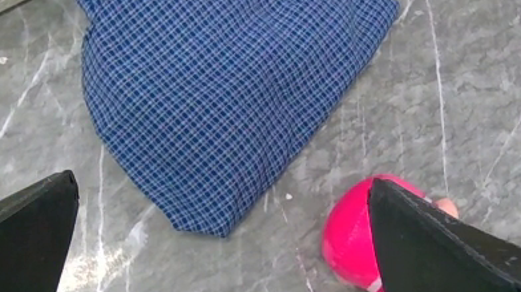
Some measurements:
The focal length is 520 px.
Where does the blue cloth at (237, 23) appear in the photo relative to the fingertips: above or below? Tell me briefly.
The blue cloth at (237, 23) appears above the fingertips in the photo.
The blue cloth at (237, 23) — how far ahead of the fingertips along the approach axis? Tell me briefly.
24.7 cm more.
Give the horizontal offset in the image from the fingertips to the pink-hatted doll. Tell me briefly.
It comes to 7.6 cm to the right.
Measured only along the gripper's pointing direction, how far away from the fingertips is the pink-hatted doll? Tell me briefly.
I'd say 8.5 cm.
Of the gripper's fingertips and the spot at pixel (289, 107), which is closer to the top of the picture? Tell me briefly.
The spot at pixel (289, 107) is closer to the top edge than the gripper's fingertips.
